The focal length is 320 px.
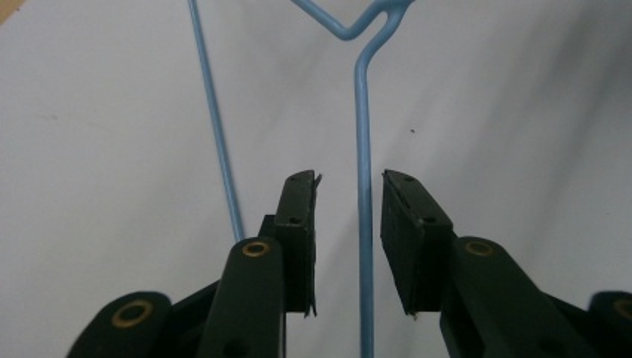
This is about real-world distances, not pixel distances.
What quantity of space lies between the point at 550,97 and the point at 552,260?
83 mm

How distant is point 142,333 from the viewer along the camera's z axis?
0.051 metres

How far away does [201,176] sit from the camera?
176 mm

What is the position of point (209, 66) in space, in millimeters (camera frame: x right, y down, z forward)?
(-66, -69, 198)

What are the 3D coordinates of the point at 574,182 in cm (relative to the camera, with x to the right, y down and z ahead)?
(12.1, 0.2, 15.1)

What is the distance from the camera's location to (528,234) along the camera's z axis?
0.146 meters

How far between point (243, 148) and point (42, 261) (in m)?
0.123

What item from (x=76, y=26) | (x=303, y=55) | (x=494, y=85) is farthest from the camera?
(x=76, y=26)

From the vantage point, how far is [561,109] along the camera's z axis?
0.531ft

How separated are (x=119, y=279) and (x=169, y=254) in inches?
1.10

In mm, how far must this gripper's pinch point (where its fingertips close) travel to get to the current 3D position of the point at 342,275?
53

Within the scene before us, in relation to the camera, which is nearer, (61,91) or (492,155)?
(492,155)

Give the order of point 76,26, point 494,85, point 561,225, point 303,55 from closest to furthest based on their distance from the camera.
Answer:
point 561,225, point 494,85, point 303,55, point 76,26

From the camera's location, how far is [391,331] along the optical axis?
0.464 feet

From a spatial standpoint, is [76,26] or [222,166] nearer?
[222,166]

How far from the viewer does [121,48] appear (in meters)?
0.212

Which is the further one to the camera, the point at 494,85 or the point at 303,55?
the point at 303,55

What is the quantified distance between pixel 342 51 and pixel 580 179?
13.8 centimetres

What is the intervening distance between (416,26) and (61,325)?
24.8 centimetres

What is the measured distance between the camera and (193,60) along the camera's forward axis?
201 millimetres

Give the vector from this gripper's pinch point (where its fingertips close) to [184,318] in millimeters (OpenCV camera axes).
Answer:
(-34, 18, -54)

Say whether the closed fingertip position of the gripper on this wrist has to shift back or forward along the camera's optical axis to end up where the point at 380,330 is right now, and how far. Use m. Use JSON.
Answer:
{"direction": "forward", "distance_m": 0.029}

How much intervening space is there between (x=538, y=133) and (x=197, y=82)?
0.190 metres

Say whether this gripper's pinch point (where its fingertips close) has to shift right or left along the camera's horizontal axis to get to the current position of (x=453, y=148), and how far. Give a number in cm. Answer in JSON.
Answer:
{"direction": "right", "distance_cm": 6.0}

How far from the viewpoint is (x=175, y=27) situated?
0.693 ft

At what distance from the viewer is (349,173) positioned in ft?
0.544

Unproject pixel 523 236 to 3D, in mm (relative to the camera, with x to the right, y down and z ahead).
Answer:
(95, 26, 146)
